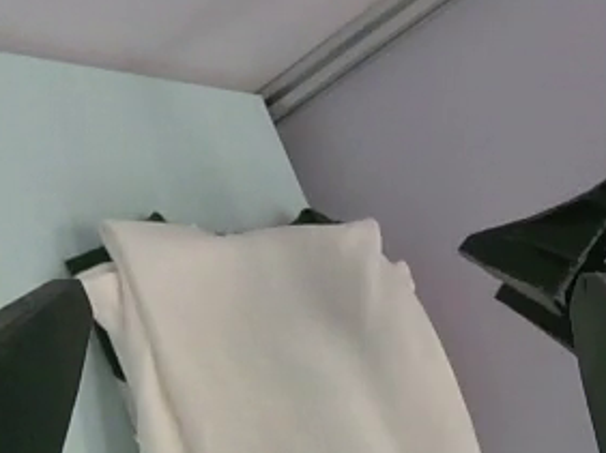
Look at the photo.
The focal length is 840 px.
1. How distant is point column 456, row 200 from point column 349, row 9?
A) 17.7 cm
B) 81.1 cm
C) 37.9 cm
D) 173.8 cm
A
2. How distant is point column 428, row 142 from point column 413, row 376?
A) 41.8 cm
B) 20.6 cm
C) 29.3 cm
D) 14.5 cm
B
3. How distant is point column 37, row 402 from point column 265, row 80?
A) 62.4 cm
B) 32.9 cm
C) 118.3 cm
A
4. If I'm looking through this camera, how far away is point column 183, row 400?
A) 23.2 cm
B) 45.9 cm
B
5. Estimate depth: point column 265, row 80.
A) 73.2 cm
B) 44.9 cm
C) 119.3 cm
A
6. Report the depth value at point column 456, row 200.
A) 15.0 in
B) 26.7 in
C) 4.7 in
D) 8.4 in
B
